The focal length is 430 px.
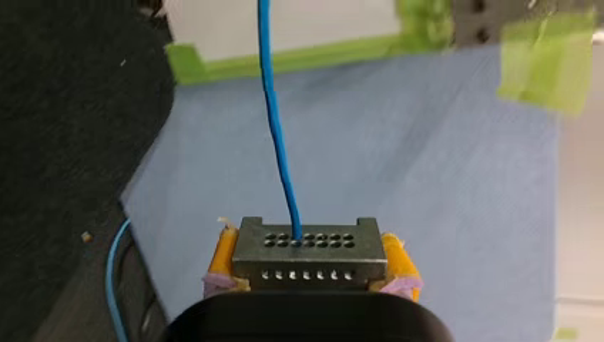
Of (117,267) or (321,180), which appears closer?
(321,180)

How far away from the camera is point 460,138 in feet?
1.882

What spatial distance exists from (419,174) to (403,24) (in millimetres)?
248

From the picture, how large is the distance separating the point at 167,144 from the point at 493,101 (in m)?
0.463

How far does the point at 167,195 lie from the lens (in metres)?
0.693

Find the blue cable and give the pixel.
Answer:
[277, 143]

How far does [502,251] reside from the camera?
0.639 metres

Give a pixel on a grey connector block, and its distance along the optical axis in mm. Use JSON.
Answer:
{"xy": [306, 251], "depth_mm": 113}

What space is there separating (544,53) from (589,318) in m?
0.503

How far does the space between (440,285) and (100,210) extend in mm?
505

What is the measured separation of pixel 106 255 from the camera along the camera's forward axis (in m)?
0.685

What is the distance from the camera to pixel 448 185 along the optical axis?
0.607 m

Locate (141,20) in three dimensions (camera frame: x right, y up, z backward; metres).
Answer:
(-0.184, 0.184, -0.488)

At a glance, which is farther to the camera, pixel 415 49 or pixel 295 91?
pixel 295 91

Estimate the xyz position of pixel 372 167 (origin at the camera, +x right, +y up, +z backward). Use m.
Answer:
(0.099, 0.023, -0.615)

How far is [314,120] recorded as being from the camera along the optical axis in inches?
23.52

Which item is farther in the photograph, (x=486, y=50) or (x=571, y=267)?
(x=571, y=267)

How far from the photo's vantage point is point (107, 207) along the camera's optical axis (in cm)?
45.9

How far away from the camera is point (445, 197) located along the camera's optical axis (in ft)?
2.022
